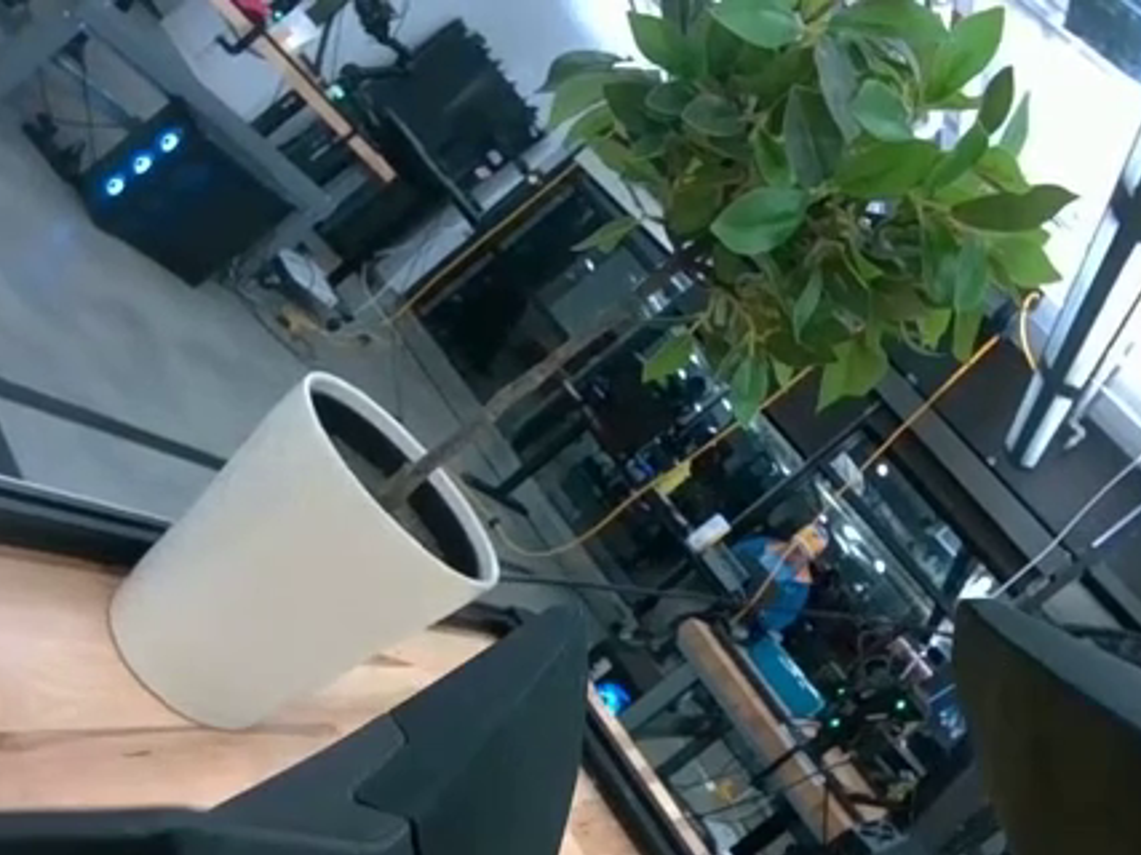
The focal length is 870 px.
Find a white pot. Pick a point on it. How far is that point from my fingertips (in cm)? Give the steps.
Where the fingertips would meet: pixel (767, 641), depth ≈ 11.0 cm
White pot: pixel (289, 583), depth ≈ 37.6 cm
Ahead = object depth − fingertip depth = 37.6 − 11.0 = 26.6 cm
Right of the fingertips ≈ -18.3 cm
Down from the fingertips ≈ 2.2 cm
Distance = √(ahead² + right² + down²) = √(26.6² + (-18.3)² + 2.2²) = 32.4 cm
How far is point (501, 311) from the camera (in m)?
5.079
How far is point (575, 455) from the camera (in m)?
5.064
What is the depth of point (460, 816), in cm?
6.5
